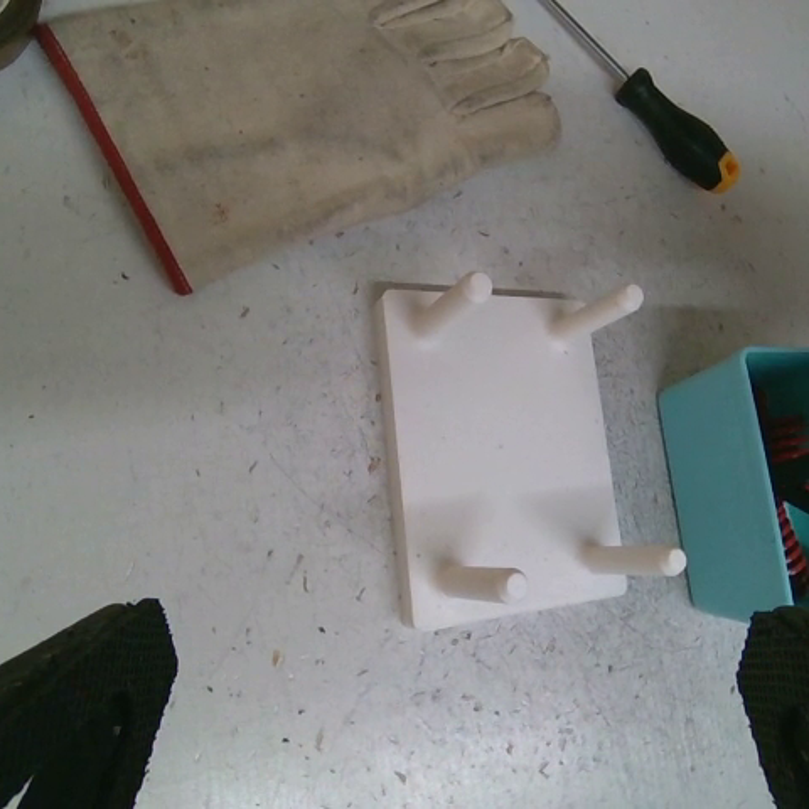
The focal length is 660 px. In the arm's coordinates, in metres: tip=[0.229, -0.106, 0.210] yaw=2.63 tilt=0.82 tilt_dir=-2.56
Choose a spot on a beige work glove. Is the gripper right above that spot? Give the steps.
Beige work glove: at (270, 125)
Where the gripper would land: (255, 608)
Gap right in the picture ≈ -0.012 m (measured in the arm's xy plane; from this camera angle, the point appears right of the landing spot)
Gap up in the picture ≈ 0.215 m
Picture right, in the arm's axes = (cos(yaw), sin(yaw)) = (cos(2.63), sin(2.63)) = (-0.872, 0.490)
Picture up, in the arm's axes = (-sin(yaw), cos(yaw)) = (-0.490, -0.872)
Move = gap right × picture right + gap up × picture up = -0.012 × (-0.872, 0.490) + 0.215 × (-0.490, -0.872) = (-0.095, -0.193) m
Target = tip + move = (0.229, -0.106) + (-0.095, -0.193) = (0.134, -0.299) m
Length of the move = √((-0.095)² + (-0.193)²) = 0.215 m
Lined up (within 0.02 m)? 0.215 ≥ 0.02, so no
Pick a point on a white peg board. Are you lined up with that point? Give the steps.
White peg board: at (499, 455)
Where the gripper would land: (255, 608)
Gap right in the picture ≈ 0.109 m
Gap up in the picture ≈ 0.071 m
Picture right, in the arm's axes = (cos(yaw), sin(yaw)) = (cos(2.63), sin(2.63)) = (-0.872, 0.490)
Picture up, in the arm's axes = (-sin(yaw), cos(yaw)) = (-0.490, -0.872)
Move = gap right × picture right + gap up × picture up = 0.109 × (-0.872, 0.490) + 0.071 × (-0.490, -0.872) = (-0.130, -0.009) m
Target = tip + move = (0.229, -0.106) + (-0.130, -0.009) = (0.099, -0.115) m
Length of the move = √((-0.130)² + (-0.009)²) = 0.130 m
Lined up (within 0.02 m)? 0.130 ≥ 0.02, so no
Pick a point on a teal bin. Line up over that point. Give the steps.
Teal bin: at (723, 496)
Where the gripper would land: (255, 608)
Gap right in the picture ≈ 0.233 m
Gap up in the picture ≈ 0.054 m
Picture right, in the arm's axes = (cos(yaw), sin(yaw)) = (cos(2.63), sin(2.63)) = (-0.872, 0.490)
Picture up, in the arm's axes = (-sin(yaw), cos(yaw)) = (-0.490, -0.872)
Move = gap right × picture right + gap up × picture up = 0.233 × (-0.872, 0.490) + 0.054 × (-0.490, -0.872) = (-0.230, 0.067) m
Target = tip + move = (0.229, -0.106) + (-0.230, 0.067) = (-0.001, -0.039) m
Length of the move = √((-0.230)² + 0.067²) = 0.240 m
Lined up before the move (within 0.02 m)? 0.240 ≥ 0.02, so no
